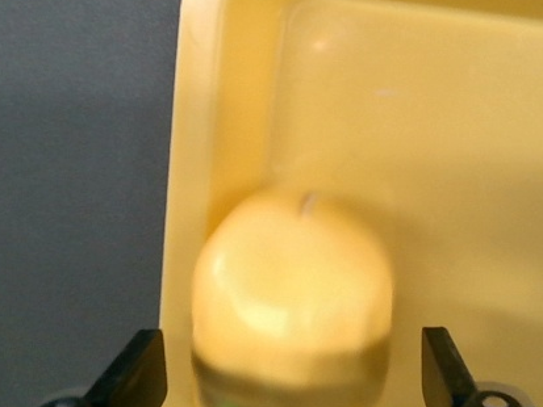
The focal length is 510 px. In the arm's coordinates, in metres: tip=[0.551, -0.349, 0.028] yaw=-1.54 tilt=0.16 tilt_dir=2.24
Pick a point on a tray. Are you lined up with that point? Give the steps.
Tray: at (510, 84)
Spot straight below the gripper: (294, 367)
Offset right in the picture ~ 0.069 m
Offset up in the picture ~ 0.089 m
Picture right, in the arm's axes = (cos(yaw), sin(yaw)) = (cos(-1.54), sin(-1.54)) = (0.031, -1.000)
Picture up, in the arm's axes = (-sin(yaw), cos(yaw)) = (1.000, 0.031)
Move = offset right * picture right + offset up * picture up = 0.069 * (0.031, -1.000) + 0.089 * (1.000, 0.031) = (0.091, -0.066) m
Goal = tip + move = (0.551, -0.349) + (0.091, -0.066) = (0.642, -0.415) m
Distance to move = sqrt(0.091**2 + (-0.066)**2) = 0.112 m
Lined up (within 0.02 m)? 0.112 >= 0.02, so no
